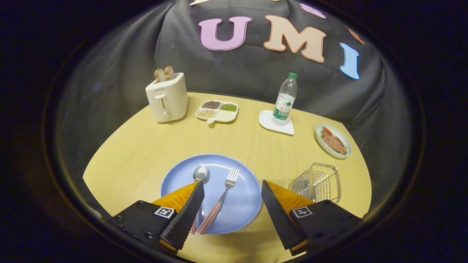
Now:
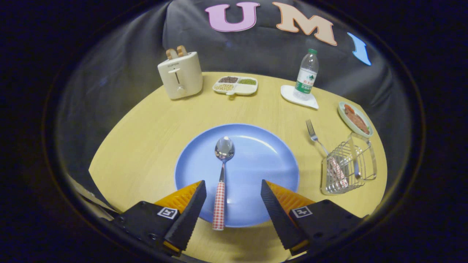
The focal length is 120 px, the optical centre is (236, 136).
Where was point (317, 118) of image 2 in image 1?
[291, 145]
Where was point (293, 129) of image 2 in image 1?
[265, 157]
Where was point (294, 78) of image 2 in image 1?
[274, 102]
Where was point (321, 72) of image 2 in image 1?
[303, 93]
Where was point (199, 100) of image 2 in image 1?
[182, 125]
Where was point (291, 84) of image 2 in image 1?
[271, 108]
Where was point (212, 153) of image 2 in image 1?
[191, 178]
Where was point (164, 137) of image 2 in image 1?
[151, 160]
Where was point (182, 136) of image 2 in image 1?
[167, 160]
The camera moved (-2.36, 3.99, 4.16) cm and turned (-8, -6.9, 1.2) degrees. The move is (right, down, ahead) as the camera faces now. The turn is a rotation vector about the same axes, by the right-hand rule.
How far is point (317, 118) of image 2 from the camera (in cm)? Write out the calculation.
Match in image 1: (291, 145)
Lens distortion: too large to triangulate
Estimated depth ~ 31.1 cm
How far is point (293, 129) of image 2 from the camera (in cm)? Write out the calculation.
Match in image 1: (265, 157)
Lens distortion: too large to triangulate
Estimated depth ~ 28.2 cm
